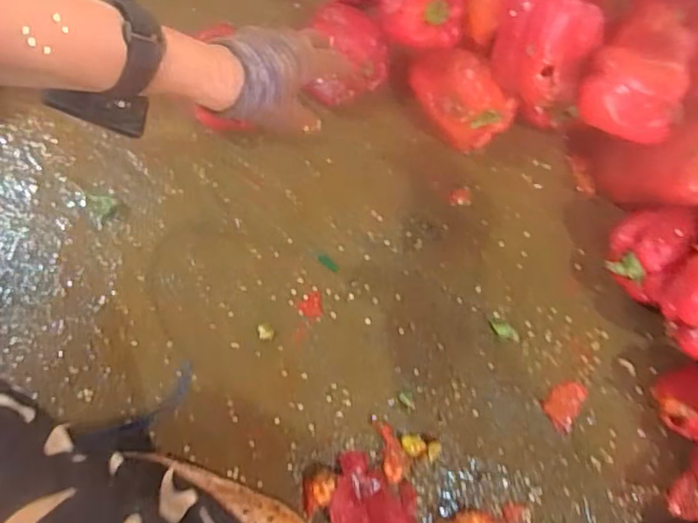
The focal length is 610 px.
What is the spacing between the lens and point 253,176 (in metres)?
0.680

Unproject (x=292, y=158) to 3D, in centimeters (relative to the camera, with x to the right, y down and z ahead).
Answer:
(-6.2, -11.5, 68.3)

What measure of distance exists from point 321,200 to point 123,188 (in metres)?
0.215

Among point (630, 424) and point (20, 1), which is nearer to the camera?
point (20, 1)

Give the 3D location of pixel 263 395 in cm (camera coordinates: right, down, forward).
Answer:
(-8.5, 13.4, 62.3)

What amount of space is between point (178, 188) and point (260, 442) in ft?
0.928

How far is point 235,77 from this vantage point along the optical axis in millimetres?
450

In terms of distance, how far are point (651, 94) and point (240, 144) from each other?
0.422 metres

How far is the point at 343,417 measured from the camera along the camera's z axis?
0.612 meters

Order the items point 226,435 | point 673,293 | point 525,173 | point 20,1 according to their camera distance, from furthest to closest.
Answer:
point 525,173
point 226,435
point 673,293
point 20,1

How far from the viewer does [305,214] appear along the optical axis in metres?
0.669

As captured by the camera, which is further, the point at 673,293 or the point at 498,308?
the point at 498,308

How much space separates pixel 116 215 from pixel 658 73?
1.841 ft

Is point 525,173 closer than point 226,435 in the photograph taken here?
No

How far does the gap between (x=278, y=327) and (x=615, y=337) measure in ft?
1.134

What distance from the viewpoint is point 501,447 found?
0.593 m

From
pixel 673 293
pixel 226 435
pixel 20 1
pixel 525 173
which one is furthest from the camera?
pixel 525 173

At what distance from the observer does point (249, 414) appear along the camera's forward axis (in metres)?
0.618

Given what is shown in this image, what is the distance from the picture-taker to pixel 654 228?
0.567 meters

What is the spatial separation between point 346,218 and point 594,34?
30.8cm

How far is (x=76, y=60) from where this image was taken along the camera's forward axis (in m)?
0.372

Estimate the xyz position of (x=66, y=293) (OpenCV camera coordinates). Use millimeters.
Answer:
(-295, 33, 660)

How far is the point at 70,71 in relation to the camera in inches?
14.90
